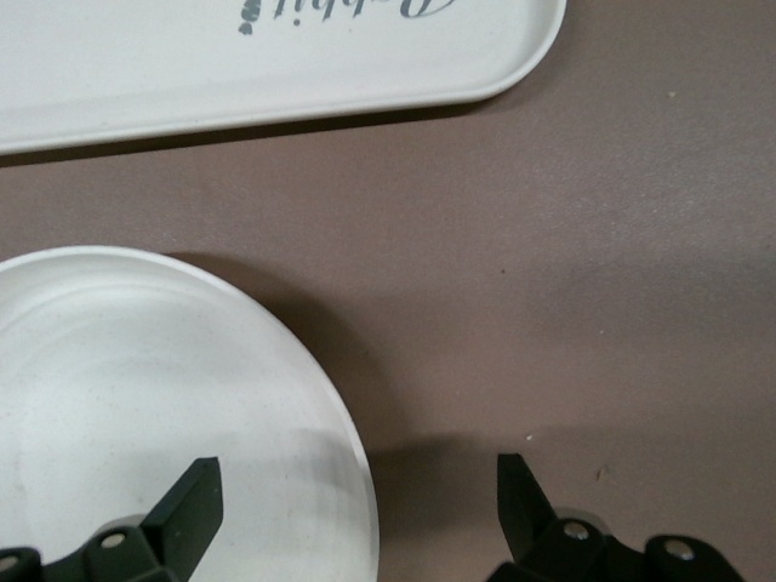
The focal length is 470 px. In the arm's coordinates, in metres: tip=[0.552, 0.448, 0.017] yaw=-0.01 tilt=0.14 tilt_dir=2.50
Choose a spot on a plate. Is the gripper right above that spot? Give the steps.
Plate: at (141, 366)
Where the gripper would land: (360, 463)
Error right in the image ≈ -0.089 m
Error up in the image ≈ 0.032 m
Image right, in the arm's axes = (cos(yaw), sin(yaw)) = (cos(-0.01), sin(-0.01)) = (1.000, -0.010)
Image up, in the arm's axes = (-sin(yaw), cos(yaw)) = (0.010, 1.000)
Move = error right × image right + error up × image up = -0.089 × (1.000, -0.010) + 0.032 × (0.010, 1.000) = (-0.089, 0.033) m
New position = tip + move = (0.552, 0.448) + (-0.089, 0.033) = (0.463, 0.481) m
Length of the move = √((-0.089)² + 0.033²) = 0.095 m
Lined up (within 0.02 m)? 0.095 ≥ 0.02, so no
